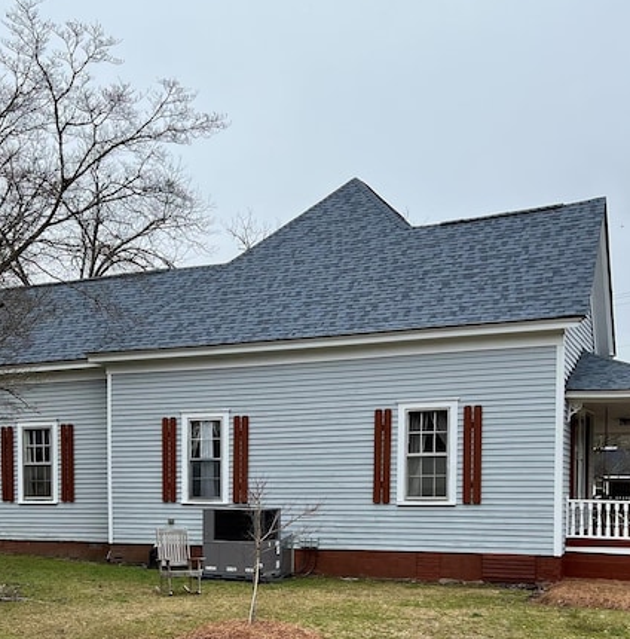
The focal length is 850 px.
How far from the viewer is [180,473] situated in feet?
51.3

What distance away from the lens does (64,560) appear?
16443mm

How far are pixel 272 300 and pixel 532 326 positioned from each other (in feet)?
16.7

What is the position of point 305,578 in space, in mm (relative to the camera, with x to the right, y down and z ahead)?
(-160, 4351, 14007)

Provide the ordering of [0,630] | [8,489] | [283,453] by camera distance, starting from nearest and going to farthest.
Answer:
1. [0,630]
2. [283,453]
3. [8,489]

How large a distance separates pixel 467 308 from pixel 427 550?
13.1 ft

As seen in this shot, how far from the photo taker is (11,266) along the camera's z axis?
41.3ft

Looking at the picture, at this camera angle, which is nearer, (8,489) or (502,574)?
(502,574)

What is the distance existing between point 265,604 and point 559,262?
7309 mm

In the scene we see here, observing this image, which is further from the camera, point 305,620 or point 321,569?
point 321,569

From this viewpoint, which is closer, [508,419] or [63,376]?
[508,419]

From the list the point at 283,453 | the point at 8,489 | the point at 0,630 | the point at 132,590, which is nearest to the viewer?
the point at 0,630

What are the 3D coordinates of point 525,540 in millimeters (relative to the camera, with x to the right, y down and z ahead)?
(3252, 3424, 13154)

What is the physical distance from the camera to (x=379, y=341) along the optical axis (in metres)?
14.2

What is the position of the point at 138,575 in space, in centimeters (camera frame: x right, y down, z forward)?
(-307, 448, 1443)

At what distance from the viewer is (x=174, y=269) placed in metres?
17.3

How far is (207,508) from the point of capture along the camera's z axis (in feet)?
48.8

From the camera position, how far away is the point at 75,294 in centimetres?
1994

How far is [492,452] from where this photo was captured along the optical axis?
13.4m

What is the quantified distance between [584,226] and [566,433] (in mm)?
3524

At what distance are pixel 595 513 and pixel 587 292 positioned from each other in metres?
5.02

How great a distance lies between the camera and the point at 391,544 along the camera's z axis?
1400 cm

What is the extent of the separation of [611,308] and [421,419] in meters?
8.15
